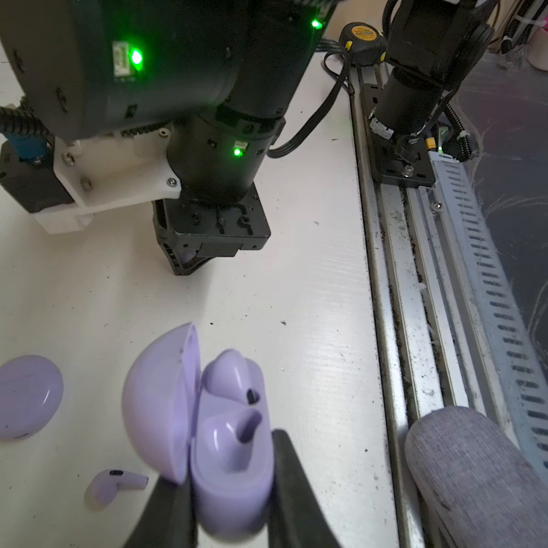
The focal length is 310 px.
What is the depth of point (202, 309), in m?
0.262
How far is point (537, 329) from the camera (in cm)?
26.7
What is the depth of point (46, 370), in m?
0.212
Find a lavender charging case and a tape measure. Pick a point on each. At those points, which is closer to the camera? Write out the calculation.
Lavender charging case: pixel (196, 419), depth ≈ 8.0 cm
Tape measure: pixel (363, 40), depth ≈ 48.7 cm
Depths: 8.0 < 48.7
Answer: lavender charging case
